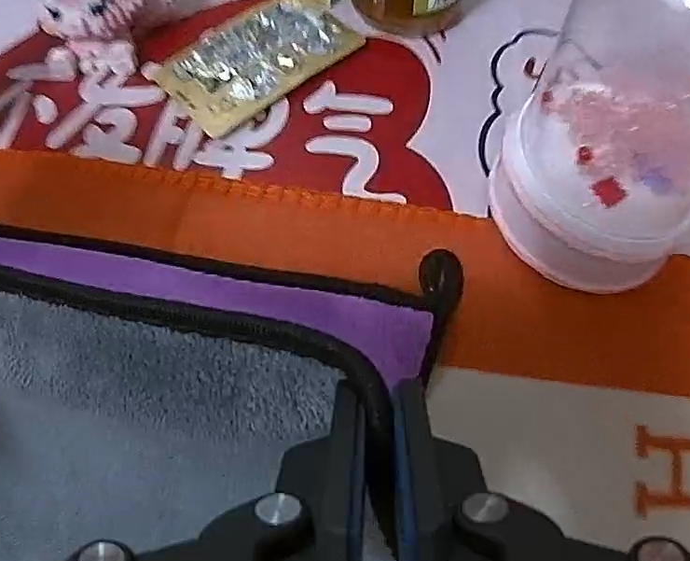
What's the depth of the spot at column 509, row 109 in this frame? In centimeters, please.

Around 31.2 cm.

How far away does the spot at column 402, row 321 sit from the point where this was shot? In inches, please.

That's 9.5 in.

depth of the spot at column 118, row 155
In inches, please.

The camera is 11.7 in from the spot at column 118, row 155.

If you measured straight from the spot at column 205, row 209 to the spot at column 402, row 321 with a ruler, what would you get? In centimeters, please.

Roughly 11.5 cm.

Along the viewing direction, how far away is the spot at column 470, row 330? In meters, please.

Roughly 0.254 m from the viewpoint.

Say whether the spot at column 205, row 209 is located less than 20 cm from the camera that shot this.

No

